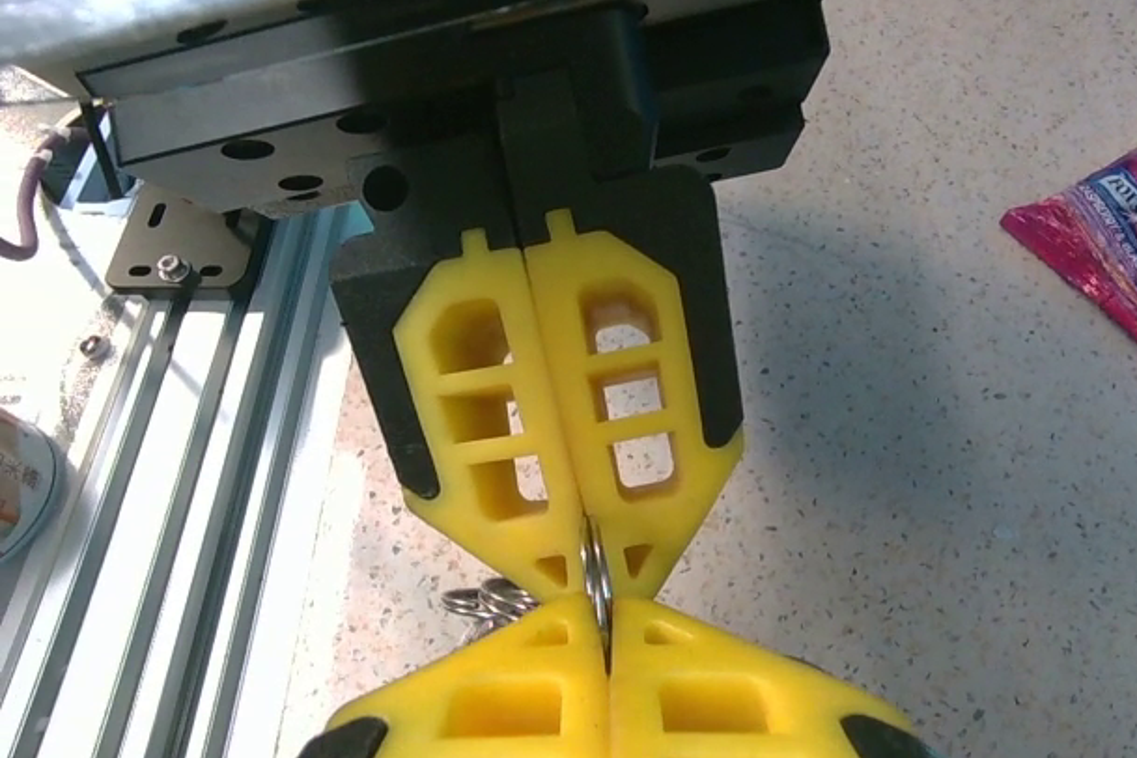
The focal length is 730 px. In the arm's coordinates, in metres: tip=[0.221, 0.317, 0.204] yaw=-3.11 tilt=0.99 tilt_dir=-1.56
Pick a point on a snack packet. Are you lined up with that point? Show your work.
Snack packet: pixel (1117, 232)
Spot straight below the gripper: (598, 736)
Error right in the image ≈ 0.243 m
Error up in the image ≈ 0.206 m
Image right, in the arm's axes = (cos(yaw), sin(yaw)) = (cos(-3.11), sin(-3.11)) = (-1.000, -0.032)
Image up, in the arm's axes = (-sin(yaw), cos(yaw)) = (0.032, -1.000)
Move = error right × image right + error up × image up = 0.243 × (-1.000, -0.032) + 0.206 × (0.032, -1.000) = (-0.236, -0.214) m
New position = tip + move = (0.221, 0.317) + (-0.236, -0.214) = (-0.015, 0.103) m
Length of the move = √((-0.236)² + (-0.214)²) = 0.319 m
Lined up (within 0.02 m)? 0.319 ≥ 0.02, so no
